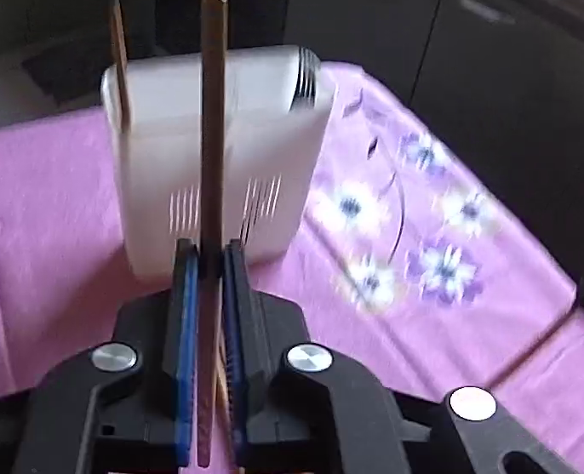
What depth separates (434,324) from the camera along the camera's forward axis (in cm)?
41.8

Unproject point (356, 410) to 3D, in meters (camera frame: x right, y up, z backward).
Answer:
(0.010, -0.026, -0.074)

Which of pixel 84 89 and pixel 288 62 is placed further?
pixel 84 89

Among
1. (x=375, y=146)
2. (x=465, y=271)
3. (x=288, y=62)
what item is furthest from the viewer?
(x=375, y=146)

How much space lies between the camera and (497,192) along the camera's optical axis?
106.1 cm

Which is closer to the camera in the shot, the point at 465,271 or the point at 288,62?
the point at 288,62

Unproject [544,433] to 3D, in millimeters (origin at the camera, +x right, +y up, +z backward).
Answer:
(202, -163, -361)

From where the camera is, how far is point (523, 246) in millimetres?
487

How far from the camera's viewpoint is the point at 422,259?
460 mm

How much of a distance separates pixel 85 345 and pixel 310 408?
1.038ft

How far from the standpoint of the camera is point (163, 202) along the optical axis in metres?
0.34

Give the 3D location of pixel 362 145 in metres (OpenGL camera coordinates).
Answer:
(0.076, 0.096, -0.552)

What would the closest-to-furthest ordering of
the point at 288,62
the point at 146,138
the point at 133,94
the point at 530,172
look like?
the point at 146,138
the point at 133,94
the point at 288,62
the point at 530,172

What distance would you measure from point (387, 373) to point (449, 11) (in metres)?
0.79

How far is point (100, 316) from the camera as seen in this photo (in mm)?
373

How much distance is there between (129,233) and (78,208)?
0.366ft

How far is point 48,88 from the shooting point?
1.63 meters

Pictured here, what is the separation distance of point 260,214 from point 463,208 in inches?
9.17

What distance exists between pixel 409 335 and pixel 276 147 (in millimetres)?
187

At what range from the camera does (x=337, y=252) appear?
45.3 cm

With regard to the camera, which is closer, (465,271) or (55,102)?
(465,271)

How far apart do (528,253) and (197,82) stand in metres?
0.35

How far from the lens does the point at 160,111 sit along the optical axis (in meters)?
0.32
